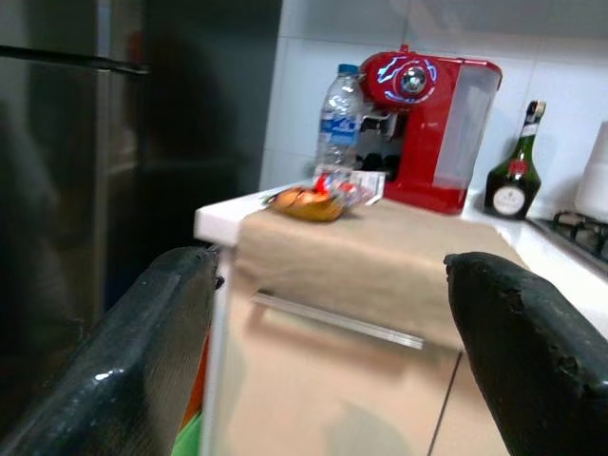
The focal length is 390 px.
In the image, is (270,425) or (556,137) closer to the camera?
(270,425)

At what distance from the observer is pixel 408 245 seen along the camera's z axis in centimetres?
45.2

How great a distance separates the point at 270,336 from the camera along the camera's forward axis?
0.50 meters

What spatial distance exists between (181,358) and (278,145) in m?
0.96

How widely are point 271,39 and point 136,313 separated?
2.964 ft

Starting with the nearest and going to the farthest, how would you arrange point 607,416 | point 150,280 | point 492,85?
point 607,416, point 150,280, point 492,85

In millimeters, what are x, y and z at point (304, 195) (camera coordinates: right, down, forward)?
(1, -36, 466)

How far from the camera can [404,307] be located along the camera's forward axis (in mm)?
409

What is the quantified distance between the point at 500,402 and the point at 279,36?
100.3 cm

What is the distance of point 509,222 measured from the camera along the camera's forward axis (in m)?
0.76

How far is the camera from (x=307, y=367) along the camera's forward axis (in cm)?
48.9

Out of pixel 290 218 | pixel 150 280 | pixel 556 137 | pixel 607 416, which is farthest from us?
pixel 556 137

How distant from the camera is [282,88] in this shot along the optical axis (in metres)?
0.97

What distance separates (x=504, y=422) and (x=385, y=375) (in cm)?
41.2

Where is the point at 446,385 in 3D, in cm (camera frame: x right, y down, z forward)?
(16.3, 18.3, 43.6)

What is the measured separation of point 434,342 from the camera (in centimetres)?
40.7

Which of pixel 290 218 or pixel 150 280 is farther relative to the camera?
pixel 290 218

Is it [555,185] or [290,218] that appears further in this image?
[555,185]

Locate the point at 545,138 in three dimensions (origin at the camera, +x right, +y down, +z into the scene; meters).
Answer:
(0.533, -0.190, 0.836)

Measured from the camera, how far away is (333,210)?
475 millimetres

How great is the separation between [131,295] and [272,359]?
465 mm

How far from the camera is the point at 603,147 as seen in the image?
668 mm
